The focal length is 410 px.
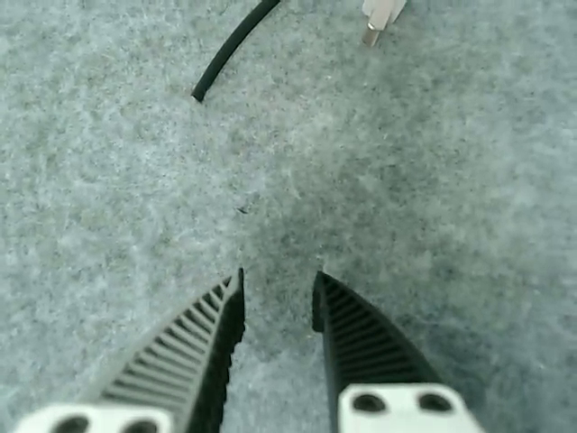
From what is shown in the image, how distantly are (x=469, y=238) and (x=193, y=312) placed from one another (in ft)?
0.302

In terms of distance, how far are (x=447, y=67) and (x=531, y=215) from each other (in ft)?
0.190

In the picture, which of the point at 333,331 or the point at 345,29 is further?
the point at 345,29

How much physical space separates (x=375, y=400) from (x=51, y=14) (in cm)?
17.5

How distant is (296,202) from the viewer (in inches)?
5.59

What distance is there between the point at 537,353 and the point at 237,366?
0.312 ft

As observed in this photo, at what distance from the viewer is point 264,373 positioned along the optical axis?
0.134 m

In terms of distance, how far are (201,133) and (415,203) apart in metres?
0.079

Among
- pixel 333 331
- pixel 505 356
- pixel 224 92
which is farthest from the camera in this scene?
pixel 224 92

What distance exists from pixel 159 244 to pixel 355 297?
0.231 ft

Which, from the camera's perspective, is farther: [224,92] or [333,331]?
[224,92]

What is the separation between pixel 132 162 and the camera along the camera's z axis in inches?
5.86

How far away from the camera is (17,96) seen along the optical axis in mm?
157

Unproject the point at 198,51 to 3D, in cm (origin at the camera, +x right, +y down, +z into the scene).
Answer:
(-3.0, -6.0, 15.3)

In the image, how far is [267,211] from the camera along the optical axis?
0.466 ft

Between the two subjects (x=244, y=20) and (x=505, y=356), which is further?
(x=244, y=20)

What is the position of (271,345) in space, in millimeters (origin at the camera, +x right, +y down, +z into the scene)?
(-2, 44, 135)

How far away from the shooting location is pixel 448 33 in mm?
147

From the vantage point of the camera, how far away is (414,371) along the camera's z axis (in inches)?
3.39

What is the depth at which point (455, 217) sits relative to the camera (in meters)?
0.137

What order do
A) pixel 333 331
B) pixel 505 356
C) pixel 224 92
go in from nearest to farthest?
pixel 333 331, pixel 505 356, pixel 224 92

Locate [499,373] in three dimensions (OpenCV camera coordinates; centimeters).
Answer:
(6.9, 5.0, 12.9)

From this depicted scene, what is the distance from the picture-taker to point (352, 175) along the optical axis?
0.142 meters
